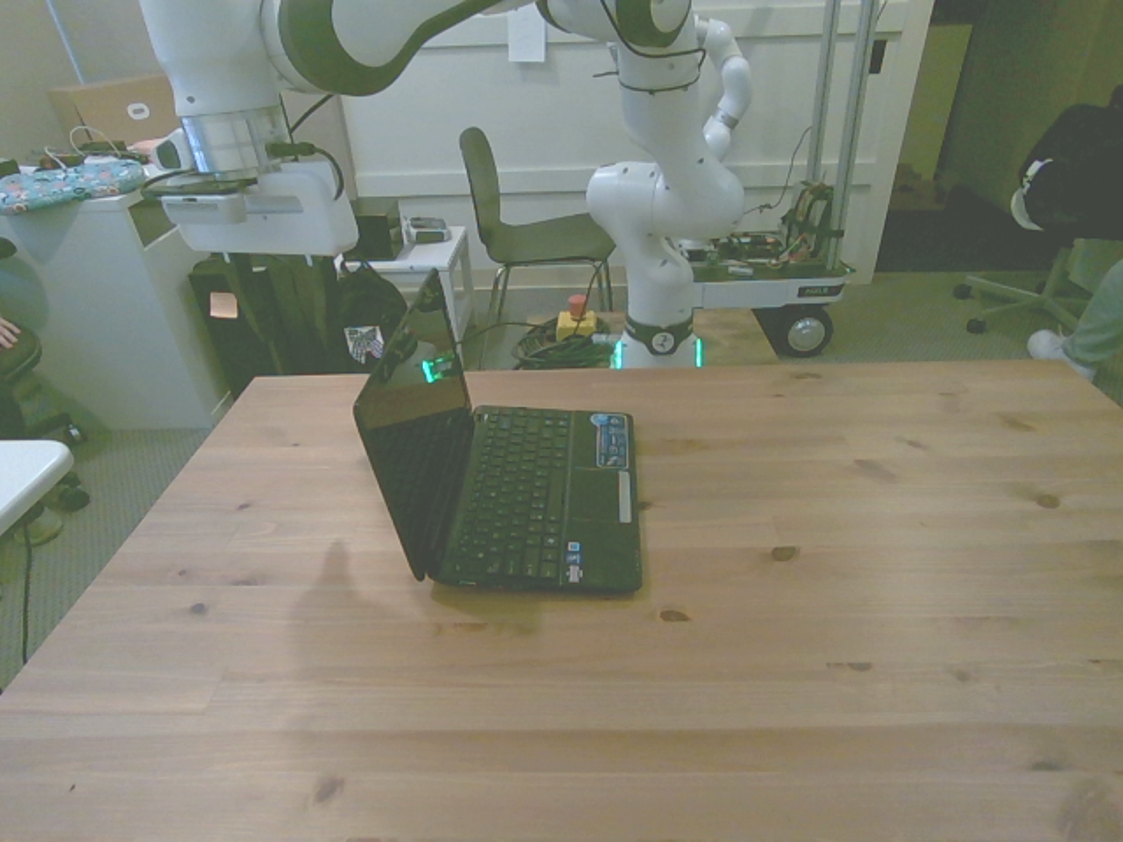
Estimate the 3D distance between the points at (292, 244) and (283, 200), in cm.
3.9
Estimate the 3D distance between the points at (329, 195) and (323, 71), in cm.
9.9
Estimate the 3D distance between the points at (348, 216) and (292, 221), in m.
0.050
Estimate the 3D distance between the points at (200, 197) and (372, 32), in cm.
24.4
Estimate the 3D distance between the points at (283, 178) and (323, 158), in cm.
4.2
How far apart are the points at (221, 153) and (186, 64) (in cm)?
7.0
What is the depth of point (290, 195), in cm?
61.6
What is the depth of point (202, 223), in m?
0.672
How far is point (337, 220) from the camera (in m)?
0.618
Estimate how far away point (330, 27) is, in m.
0.533
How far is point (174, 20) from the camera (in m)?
0.544
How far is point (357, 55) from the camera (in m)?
0.550
